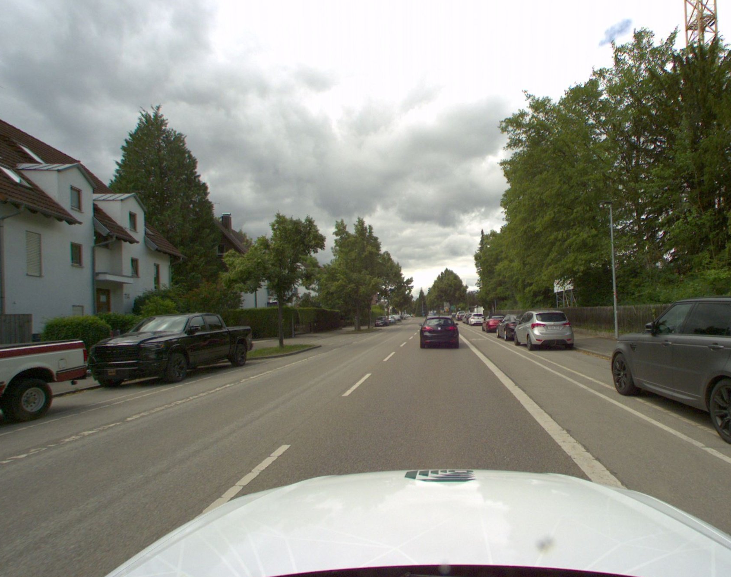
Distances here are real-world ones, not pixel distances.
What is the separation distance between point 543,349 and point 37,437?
14.8m

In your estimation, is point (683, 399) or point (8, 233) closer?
point (683, 399)

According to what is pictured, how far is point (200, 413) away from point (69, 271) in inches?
627

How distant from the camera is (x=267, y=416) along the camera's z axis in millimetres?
6858

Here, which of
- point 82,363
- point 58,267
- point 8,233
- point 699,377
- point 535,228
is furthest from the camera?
point 535,228

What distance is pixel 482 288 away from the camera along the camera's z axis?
58551mm

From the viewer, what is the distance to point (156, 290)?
89.4 ft

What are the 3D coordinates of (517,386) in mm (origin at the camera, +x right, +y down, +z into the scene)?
(3163, 1986, 8160)

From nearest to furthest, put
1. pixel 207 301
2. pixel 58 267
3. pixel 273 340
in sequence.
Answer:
pixel 58 267, pixel 207 301, pixel 273 340

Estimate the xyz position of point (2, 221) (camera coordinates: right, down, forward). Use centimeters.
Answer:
(-1225, -222, 1690)

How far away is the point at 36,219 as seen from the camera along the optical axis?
60.8ft

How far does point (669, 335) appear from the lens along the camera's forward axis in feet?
17.9

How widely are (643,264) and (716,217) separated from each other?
3153 millimetres

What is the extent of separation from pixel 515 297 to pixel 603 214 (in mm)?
24171

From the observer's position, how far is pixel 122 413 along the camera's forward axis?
827 centimetres

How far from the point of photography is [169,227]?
34.8 meters

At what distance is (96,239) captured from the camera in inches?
909

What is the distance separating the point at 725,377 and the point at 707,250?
13.5 m

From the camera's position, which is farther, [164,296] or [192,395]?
[164,296]

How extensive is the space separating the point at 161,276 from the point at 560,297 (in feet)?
99.1

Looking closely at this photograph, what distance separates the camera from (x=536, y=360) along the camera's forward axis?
40.6ft

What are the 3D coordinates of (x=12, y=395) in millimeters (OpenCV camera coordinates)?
(-5868, 1823, 8115)

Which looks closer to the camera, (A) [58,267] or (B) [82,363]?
(B) [82,363]
